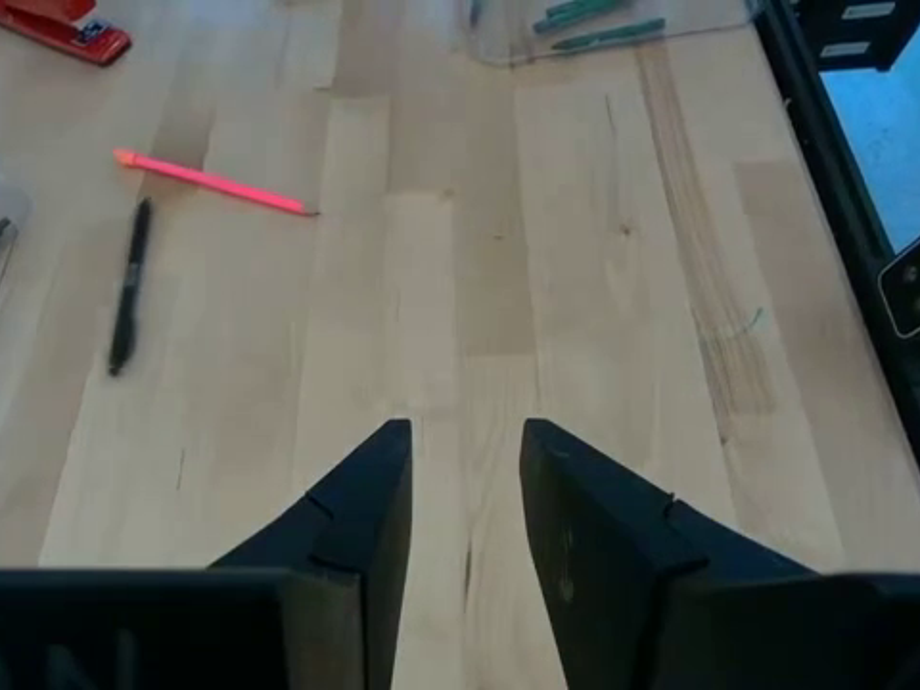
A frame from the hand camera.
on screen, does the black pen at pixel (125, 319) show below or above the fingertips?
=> above
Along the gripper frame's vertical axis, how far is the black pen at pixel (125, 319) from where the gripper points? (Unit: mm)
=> down: 66
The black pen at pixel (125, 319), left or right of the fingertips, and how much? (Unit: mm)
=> left: 202
